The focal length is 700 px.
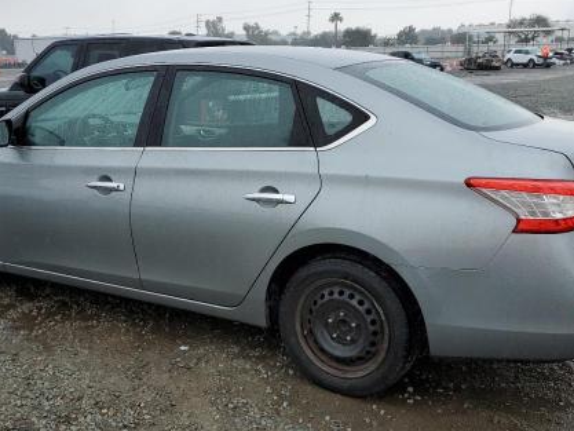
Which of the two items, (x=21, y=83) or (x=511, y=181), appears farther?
(x=21, y=83)

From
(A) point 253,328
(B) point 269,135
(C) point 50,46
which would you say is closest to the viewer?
(B) point 269,135

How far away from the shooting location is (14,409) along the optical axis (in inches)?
134

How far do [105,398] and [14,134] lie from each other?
1.94 meters

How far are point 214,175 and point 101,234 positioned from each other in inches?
34.5

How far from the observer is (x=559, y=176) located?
3066 millimetres

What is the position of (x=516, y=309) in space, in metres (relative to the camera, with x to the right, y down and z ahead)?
(1.01, 0.41, 3.11)

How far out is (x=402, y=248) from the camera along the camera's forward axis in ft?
10.6

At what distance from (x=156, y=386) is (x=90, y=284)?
939 mm

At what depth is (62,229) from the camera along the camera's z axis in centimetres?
424

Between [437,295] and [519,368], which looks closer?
[437,295]

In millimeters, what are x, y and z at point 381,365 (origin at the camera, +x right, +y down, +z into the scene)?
(466, 738, 3434)

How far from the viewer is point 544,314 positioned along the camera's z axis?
309 cm

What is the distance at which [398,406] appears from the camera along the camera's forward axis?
351 centimetres

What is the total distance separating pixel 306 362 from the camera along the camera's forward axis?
3.65m

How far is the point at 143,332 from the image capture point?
4.33 metres

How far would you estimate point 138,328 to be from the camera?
439 cm

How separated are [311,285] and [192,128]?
1.13 meters

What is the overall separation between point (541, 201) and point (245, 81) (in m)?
1.67

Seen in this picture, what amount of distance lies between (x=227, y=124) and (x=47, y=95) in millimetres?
1379

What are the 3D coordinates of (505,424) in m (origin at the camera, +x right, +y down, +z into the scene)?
(1.05, 1.01, 3.38)

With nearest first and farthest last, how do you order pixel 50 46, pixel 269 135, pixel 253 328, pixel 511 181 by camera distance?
pixel 511 181 < pixel 269 135 < pixel 253 328 < pixel 50 46

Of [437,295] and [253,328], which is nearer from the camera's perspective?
[437,295]
